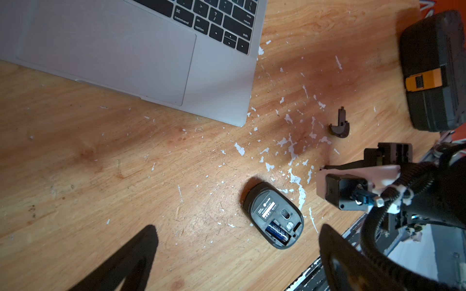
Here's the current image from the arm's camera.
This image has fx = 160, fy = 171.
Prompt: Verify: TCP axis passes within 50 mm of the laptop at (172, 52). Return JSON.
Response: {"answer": false}

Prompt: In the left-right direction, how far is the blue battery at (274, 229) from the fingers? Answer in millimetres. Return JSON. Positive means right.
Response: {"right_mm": 53}

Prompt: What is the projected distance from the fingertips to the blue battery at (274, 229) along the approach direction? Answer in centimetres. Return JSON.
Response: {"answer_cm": 8.5}

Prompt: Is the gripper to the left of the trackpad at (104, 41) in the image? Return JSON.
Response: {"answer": false}

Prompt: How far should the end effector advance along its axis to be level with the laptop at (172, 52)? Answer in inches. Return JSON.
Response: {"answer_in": 5.9}

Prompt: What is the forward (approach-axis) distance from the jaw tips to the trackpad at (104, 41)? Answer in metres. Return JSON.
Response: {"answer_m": 0.126}

